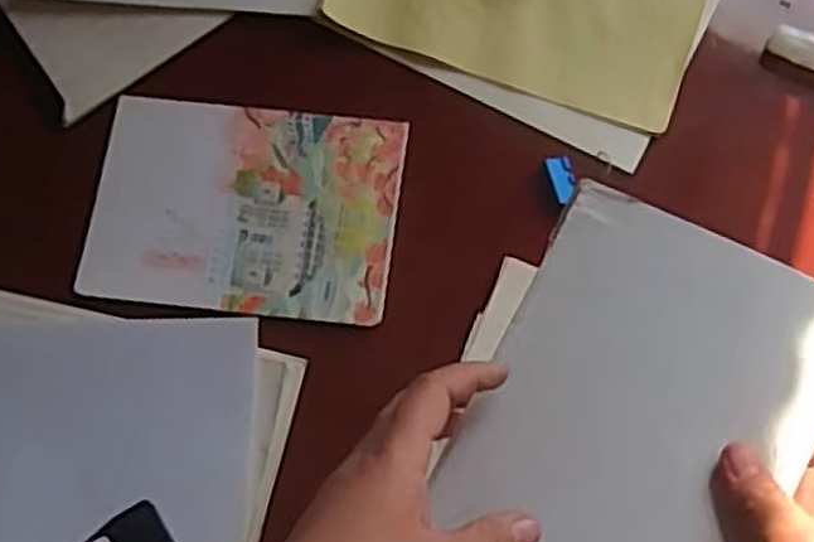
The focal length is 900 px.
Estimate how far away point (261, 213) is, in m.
0.597
